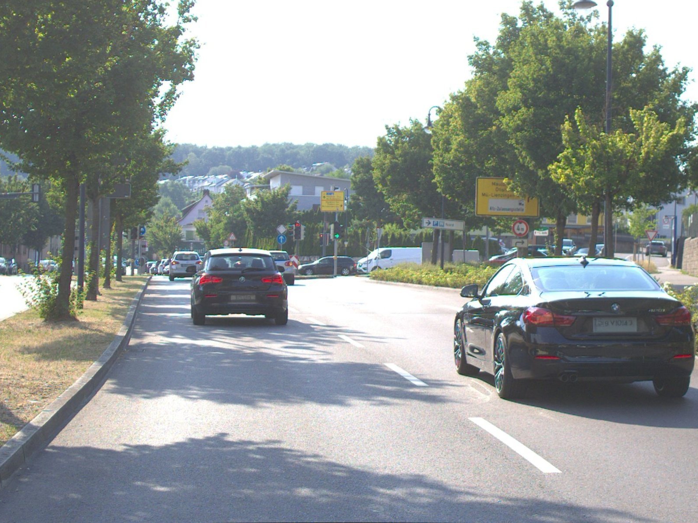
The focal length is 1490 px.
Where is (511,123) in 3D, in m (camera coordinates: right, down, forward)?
(4.89, -4.12, 45.05)

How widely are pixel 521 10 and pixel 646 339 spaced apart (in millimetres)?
34677

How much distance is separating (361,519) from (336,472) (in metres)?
1.65

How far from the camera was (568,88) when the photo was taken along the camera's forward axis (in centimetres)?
3608

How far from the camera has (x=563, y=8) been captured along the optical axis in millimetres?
46170

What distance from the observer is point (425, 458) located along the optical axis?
1070 cm

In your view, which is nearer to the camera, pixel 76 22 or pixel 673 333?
pixel 673 333

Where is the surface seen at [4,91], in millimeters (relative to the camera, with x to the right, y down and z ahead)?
(-3232, -1583, 13955)

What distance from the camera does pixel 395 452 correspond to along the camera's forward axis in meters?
10.9

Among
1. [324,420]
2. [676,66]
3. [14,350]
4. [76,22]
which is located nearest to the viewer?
[324,420]

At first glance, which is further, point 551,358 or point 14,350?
point 14,350

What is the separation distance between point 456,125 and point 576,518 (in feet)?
158

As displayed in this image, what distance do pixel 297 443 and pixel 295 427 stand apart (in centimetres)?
101

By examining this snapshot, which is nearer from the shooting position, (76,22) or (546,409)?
(546,409)

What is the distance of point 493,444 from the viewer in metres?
11.4

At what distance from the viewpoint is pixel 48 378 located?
14668 mm

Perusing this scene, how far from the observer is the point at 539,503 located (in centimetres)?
884

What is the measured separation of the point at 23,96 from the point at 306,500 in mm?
6588

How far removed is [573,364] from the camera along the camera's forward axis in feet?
43.9

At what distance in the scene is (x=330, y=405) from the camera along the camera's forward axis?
14.2 metres

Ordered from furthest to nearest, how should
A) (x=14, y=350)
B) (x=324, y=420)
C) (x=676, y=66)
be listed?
1. (x=676, y=66)
2. (x=14, y=350)
3. (x=324, y=420)

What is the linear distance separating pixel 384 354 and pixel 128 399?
6.64 m

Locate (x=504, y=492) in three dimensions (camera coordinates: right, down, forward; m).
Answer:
(0.95, 1.40, 9.17)
